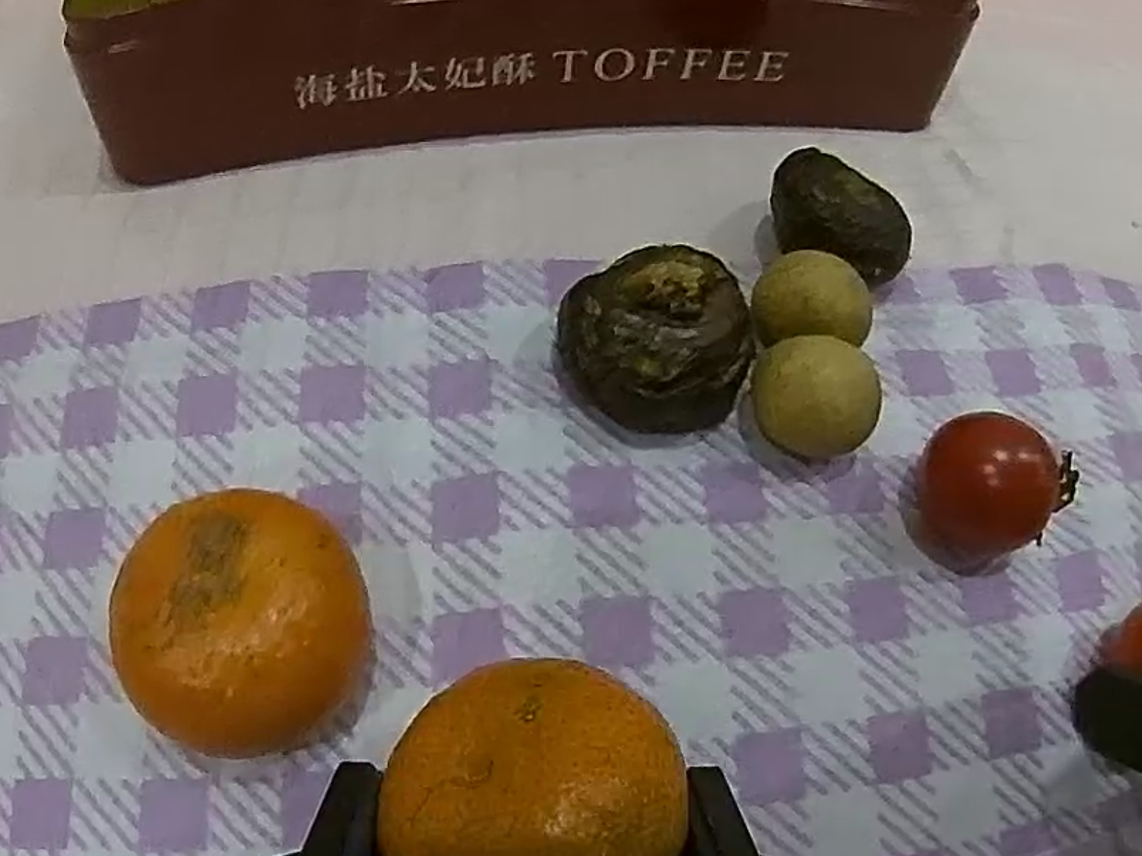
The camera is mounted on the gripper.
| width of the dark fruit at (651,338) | 3.7 centimeters. |
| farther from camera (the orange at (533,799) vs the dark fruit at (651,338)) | The dark fruit. |
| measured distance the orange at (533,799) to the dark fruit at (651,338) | 9.0 centimeters. |
